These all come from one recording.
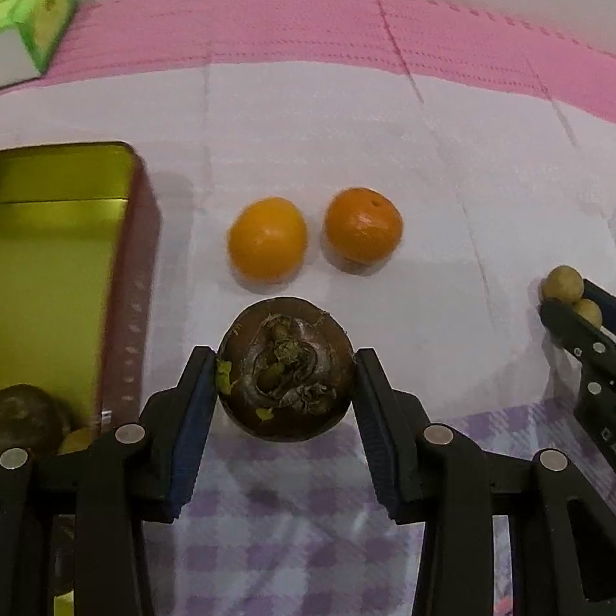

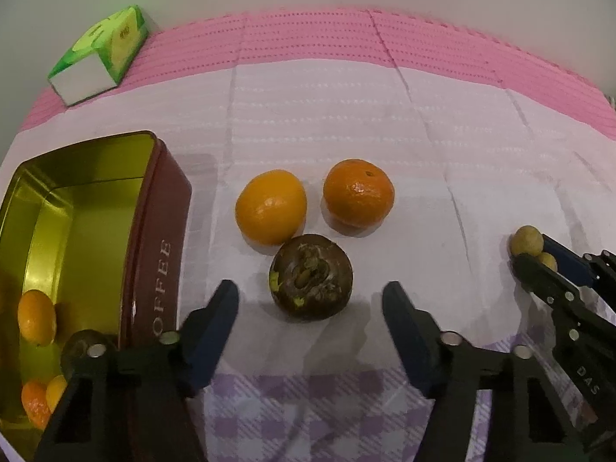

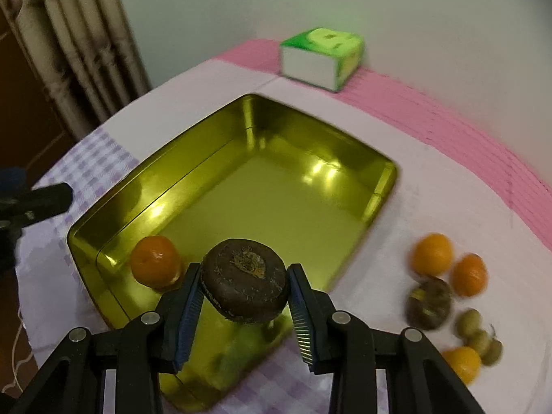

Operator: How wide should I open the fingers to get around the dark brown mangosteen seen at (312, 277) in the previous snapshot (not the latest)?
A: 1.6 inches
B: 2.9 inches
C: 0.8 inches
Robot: A
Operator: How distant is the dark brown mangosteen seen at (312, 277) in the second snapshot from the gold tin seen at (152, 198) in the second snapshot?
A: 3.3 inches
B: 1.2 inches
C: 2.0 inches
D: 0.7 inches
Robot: A
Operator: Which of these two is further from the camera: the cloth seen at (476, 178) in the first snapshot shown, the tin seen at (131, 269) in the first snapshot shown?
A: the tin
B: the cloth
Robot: B
